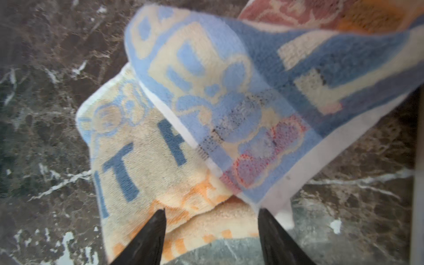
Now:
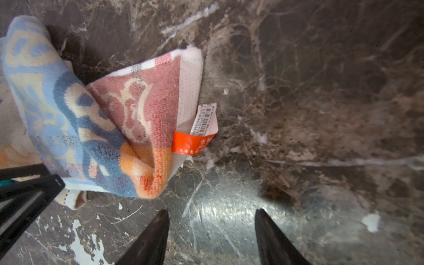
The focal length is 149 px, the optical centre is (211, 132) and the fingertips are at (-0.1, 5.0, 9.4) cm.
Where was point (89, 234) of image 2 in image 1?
[83, 247]
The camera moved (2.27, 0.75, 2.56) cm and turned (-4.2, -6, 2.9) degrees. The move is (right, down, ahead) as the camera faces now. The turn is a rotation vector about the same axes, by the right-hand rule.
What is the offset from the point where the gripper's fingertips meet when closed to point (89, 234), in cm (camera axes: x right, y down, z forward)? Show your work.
Match in image 1: (83, 247)
Lens distortion: small
Without the rotation = (83, 247) rotated by (4.2, 6, -2.9) degrees = (118, 228)
Disparity in x = 118 - 89 = 29 px
Pixels from centre = 118 - 211 = -93 px
Depth = (focal length * move right - pixels from centre * move ahead) / disparity = (149 * 2.27 - (-93) * 2.56) / 29 = (338.23 - (-238.08)) / 29 = 576.31 / 29 = 19.9 cm
Right of the camera ≈ -16.4 cm
Down from the camera ≈ 12.8 cm
From the fingertips = (right, down, depth) - fingertips = (-16.4, 12.8, 19.9) - (-0.1, 5.0, 9.4) = (-16.3, 7.8, 10.5) cm
Would the fingertips close on that exact spot? no
